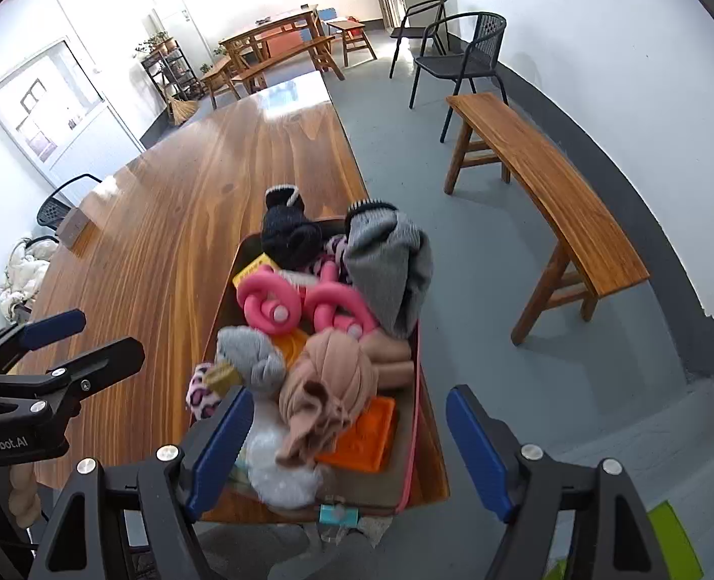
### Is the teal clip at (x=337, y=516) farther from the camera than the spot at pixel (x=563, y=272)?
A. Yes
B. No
B

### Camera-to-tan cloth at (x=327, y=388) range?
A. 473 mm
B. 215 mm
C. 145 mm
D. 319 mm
C

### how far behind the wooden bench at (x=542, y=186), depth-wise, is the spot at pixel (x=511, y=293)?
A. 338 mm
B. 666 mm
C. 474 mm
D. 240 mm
A

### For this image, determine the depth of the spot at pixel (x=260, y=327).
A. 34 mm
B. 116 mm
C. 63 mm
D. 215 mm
D

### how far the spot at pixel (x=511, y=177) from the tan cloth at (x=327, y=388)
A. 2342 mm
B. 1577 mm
B

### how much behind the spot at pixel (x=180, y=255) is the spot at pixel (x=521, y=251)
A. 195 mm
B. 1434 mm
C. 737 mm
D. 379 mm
C

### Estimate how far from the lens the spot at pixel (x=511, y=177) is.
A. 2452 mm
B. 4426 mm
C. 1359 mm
C

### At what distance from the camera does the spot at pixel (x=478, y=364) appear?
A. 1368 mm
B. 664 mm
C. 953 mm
C

